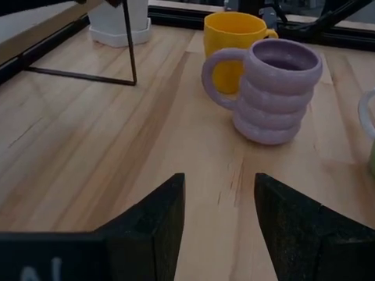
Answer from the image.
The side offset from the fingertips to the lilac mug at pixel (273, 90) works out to 0.06 m to the right.
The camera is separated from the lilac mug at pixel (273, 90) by 0.26 m.
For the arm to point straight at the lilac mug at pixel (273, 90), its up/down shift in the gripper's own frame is 0.02 m up.
